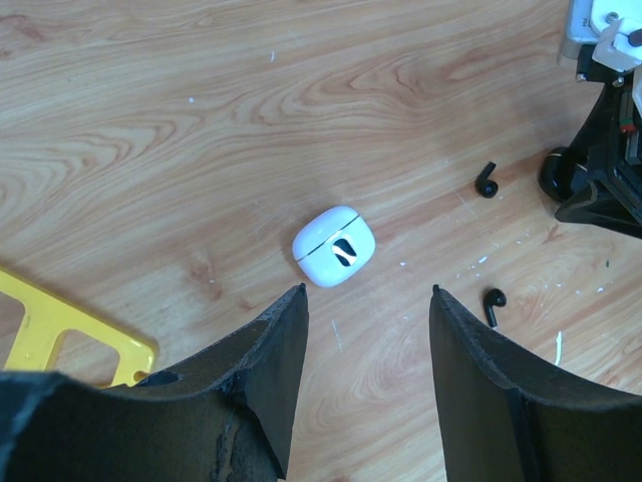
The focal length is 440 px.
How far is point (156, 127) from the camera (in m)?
0.277
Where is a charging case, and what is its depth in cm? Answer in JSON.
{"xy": [334, 245], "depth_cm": 28.5}
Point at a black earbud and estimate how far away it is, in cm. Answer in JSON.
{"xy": [485, 185], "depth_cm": 34.5}
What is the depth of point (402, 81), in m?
0.337
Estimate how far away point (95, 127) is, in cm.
26.5
